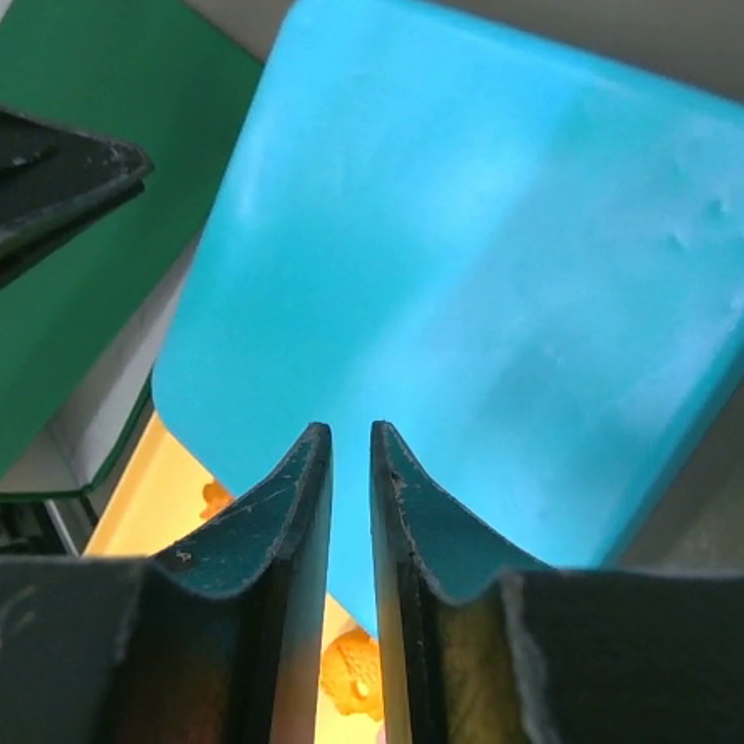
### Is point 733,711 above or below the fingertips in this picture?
Below

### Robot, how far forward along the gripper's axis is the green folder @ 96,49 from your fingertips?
342mm

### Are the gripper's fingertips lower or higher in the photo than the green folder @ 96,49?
Lower

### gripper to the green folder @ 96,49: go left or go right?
Left

